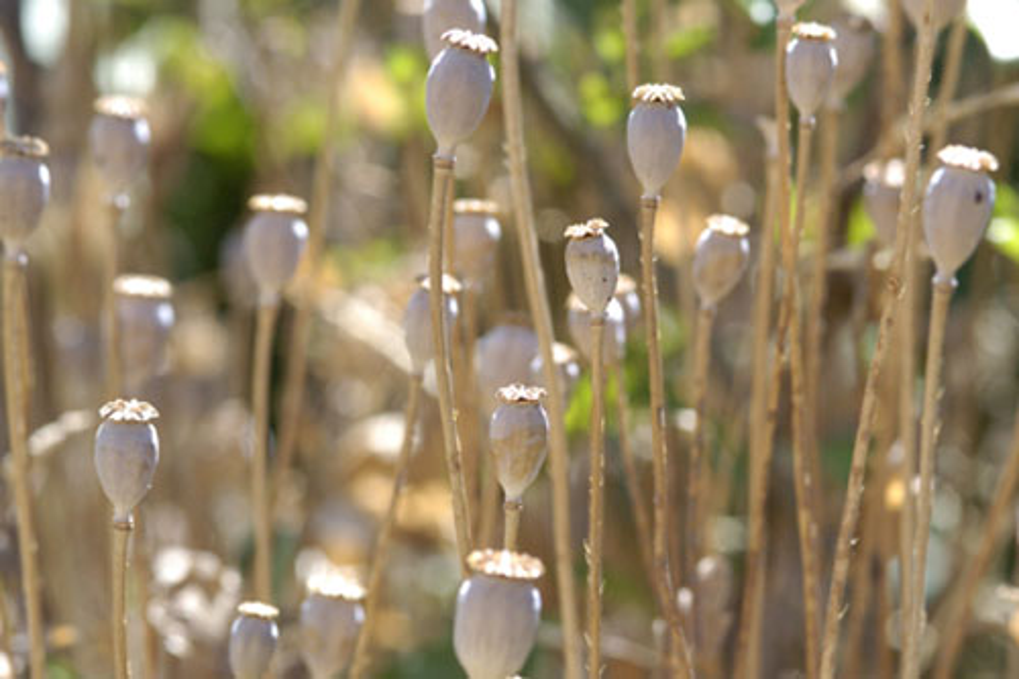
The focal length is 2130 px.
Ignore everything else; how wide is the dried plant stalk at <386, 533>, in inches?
0.2 inches
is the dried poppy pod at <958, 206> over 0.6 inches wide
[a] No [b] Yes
b
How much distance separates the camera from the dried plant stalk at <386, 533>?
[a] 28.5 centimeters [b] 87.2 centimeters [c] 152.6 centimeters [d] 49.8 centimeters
b
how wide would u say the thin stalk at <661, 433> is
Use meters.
0.005 meters
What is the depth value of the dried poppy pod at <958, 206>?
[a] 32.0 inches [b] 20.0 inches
a
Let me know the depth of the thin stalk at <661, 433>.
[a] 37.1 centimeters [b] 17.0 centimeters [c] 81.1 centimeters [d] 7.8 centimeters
c
